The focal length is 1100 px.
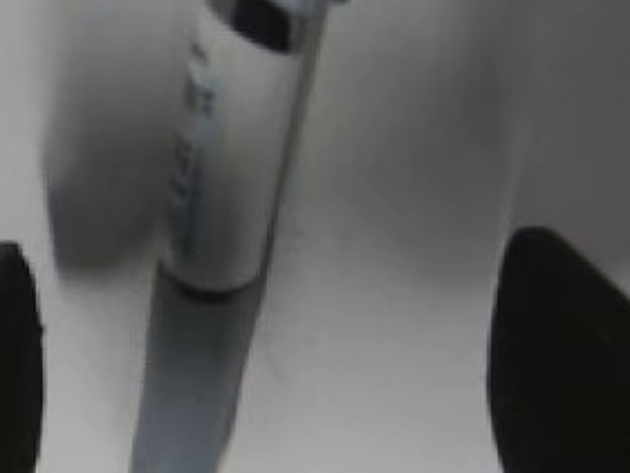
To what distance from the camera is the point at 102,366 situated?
5.72 inches

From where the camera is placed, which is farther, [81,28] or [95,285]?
[95,285]

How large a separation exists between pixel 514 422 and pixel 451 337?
2.6 cm

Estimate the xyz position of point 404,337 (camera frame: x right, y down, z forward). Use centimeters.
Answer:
(1.1, 1.2, 14.1)

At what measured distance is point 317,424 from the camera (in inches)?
5.93

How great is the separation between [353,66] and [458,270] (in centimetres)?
3.0

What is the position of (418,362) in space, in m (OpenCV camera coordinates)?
(0.013, 0.016, 0.143)

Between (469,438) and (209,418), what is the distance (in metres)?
0.036

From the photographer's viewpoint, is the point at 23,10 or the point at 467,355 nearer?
the point at 23,10

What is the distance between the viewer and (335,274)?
135 millimetres

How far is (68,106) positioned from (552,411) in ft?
0.197

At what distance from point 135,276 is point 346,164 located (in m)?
0.031

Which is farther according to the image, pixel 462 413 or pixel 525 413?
pixel 462 413

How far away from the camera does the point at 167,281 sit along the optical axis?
12.8 centimetres

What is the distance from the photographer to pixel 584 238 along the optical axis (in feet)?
0.428

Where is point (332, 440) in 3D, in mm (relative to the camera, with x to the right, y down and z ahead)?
(2, 27, 152)

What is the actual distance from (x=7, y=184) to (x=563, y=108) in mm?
64

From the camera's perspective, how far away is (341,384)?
0.146 m

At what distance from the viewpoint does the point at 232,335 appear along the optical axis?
0.131 metres

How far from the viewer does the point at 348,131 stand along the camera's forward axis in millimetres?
122

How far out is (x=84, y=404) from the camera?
15.0cm
